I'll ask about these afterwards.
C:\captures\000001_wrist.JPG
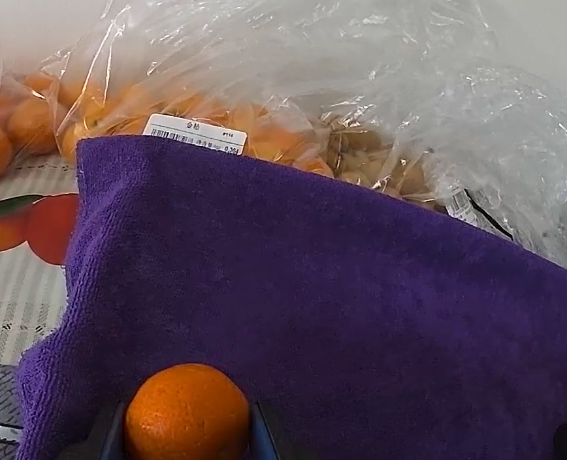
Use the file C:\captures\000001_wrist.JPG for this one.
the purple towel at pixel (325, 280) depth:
0.196 m
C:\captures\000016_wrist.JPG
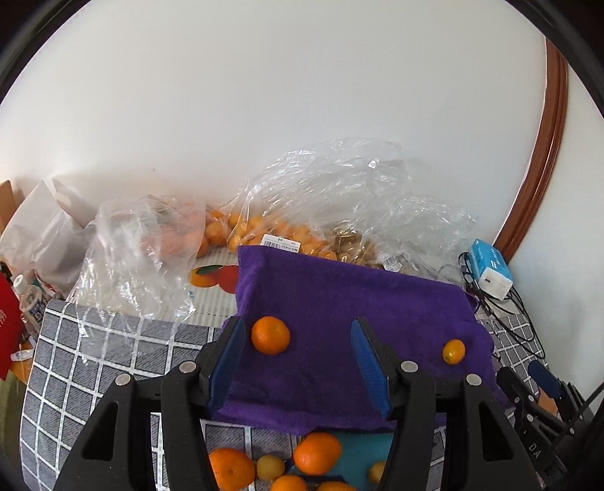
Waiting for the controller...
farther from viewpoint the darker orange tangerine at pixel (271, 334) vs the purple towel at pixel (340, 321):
The purple towel
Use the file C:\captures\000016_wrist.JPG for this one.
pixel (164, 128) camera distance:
0.294 m
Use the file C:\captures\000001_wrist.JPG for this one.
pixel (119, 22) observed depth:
0.208 m
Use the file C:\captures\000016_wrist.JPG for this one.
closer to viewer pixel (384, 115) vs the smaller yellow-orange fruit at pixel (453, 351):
The smaller yellow-orange fruit at pixel (453, 351)
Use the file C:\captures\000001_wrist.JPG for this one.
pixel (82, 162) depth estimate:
0.172 m
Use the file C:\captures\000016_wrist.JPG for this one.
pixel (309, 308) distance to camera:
0.288 m
